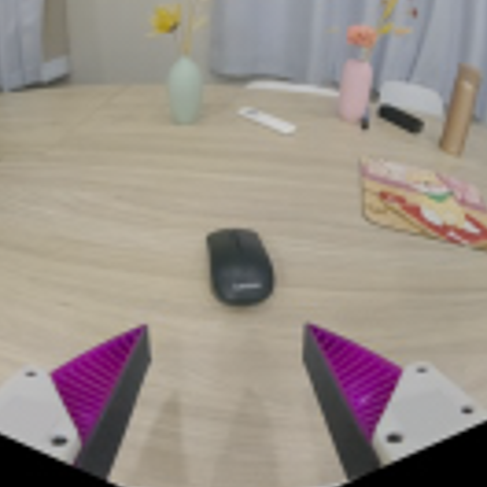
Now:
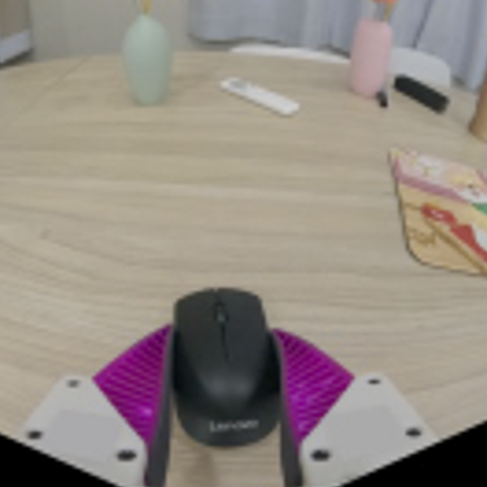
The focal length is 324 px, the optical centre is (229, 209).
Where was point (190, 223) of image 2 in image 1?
[217, 194]
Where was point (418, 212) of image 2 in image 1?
[376, 195]
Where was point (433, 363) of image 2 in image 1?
[377, 278]
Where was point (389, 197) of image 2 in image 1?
[355, 186]
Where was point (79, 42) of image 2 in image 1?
[113, 71]
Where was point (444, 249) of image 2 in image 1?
[393, 217]
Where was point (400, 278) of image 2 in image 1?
[355, 230]
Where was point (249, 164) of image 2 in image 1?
[257, 163]
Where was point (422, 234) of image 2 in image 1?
[376, 207]
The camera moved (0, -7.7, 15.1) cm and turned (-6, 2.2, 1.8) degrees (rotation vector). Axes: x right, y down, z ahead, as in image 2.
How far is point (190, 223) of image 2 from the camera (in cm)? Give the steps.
In image 1: (217, 194)
Lens distortion: small
Without the rotation = (217, 194) rotated by (6, -2.2, -1.8) degrees = (203, 160)
Disparity in y = 160 - 223 = -63 px
Pixels from centre = 160 - 209 = -49 px
Depth = (focal length * move down - pixels from centre * move ahead) / disparity = (324 * (-7.7) - (-49) * 15.1) / (-63) = (-2494.8 - (-739.9)) / (-63) = -1754.9 / (-63) = 27.9 cm
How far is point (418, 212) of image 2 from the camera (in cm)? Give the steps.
In image 1: (376, 195)
Lens distortion: too large to triangulate
Depth by eye ~ 29.9 cm
